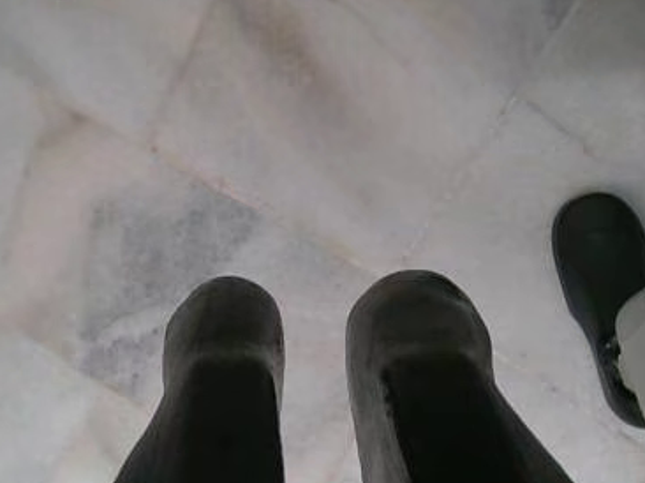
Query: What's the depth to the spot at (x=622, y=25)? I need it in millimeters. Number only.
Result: 544
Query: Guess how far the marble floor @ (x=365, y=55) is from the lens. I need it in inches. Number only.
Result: 22.9
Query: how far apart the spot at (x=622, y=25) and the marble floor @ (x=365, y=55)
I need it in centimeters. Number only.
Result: 18.6
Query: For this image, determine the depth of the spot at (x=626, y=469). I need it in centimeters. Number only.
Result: 56.3
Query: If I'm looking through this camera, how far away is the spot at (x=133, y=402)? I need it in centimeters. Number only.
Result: 64.5
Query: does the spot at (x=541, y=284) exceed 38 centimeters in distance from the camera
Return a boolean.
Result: True
